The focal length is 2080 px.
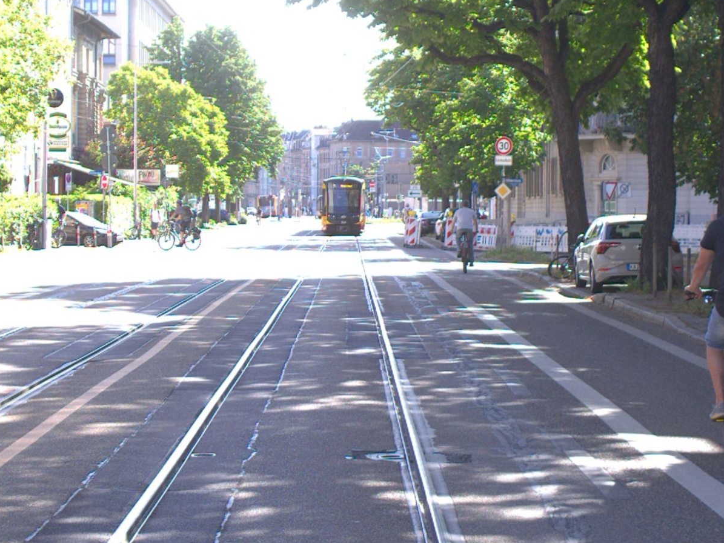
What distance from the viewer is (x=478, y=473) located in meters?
12.4

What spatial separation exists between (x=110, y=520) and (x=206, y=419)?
4996mm

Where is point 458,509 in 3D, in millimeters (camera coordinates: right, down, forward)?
(503, 1235, 10886)

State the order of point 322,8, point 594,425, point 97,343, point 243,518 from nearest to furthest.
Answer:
point 243,518 → point 594,425 → point 97,343 → point 322,8

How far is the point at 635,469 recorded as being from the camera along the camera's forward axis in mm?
12713

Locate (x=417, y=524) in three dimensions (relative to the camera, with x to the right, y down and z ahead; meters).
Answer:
(0.27, 1.25, 10.37)

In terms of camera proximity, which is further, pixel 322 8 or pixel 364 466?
pixel 322 8

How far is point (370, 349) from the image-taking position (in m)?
22.7

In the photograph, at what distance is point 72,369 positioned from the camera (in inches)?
766

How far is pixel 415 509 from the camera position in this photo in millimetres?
10781

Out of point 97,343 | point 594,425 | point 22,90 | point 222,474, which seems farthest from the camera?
point 22,90

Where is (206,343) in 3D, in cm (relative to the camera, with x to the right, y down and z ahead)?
(-175, 80, 2329)

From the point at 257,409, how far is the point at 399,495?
469 cm

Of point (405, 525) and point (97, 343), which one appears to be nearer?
point (405, 525)

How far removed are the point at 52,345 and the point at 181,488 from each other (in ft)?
37.8

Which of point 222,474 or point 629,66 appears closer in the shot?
point 222,474

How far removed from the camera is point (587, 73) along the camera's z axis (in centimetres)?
4814

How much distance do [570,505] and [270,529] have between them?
1835 mm

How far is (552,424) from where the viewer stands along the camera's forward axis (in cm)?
1522

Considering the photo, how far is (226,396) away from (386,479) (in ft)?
17.1

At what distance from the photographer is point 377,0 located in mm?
49520

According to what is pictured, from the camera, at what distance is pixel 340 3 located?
164 ft

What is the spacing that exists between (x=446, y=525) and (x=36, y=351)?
1221cm
